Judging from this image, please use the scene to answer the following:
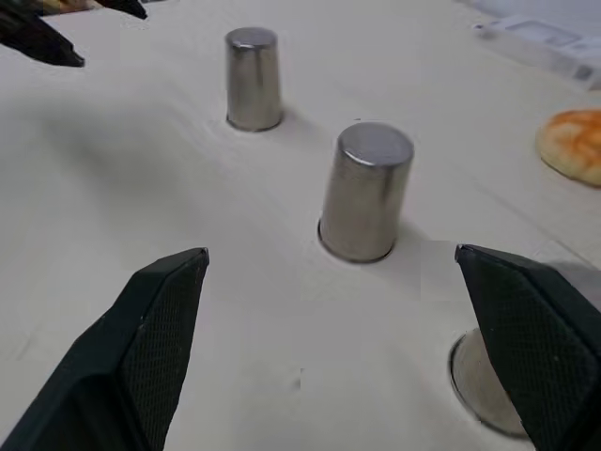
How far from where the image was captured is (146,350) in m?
0.064

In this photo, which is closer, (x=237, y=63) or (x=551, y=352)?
(x=551, y=352)

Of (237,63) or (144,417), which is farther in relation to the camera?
(237,63)

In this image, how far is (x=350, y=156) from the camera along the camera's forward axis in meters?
0.205

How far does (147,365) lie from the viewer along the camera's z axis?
0.065m

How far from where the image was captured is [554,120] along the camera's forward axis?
0.334 m

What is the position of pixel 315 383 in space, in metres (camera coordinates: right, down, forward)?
(0.010, 0.082, 0.190)

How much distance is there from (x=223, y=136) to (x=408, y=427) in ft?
0.900

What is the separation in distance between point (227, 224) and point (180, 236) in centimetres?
3.4

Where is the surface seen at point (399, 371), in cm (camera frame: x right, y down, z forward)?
(5.6, 7.9, 19.8)

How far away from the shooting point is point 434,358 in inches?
8.03

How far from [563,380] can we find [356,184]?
15.8 cm

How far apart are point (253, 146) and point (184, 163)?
63mm

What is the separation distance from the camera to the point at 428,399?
0.188 metres

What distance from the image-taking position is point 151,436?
0.066m

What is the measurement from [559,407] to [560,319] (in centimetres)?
1.5

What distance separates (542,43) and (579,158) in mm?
254

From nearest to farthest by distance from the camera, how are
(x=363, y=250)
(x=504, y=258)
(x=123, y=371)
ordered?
(x=123, y=371) < (x=504, y=258) < (x=363, y=250)

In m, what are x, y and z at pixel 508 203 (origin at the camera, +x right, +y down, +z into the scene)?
(0.171, -0.018, 0.296)

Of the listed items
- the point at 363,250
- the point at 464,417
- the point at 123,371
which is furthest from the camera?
the point at 363,250

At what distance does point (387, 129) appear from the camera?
0.732 ft

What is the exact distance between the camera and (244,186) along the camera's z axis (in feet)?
0.988

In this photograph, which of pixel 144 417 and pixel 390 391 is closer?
pixel 144 417
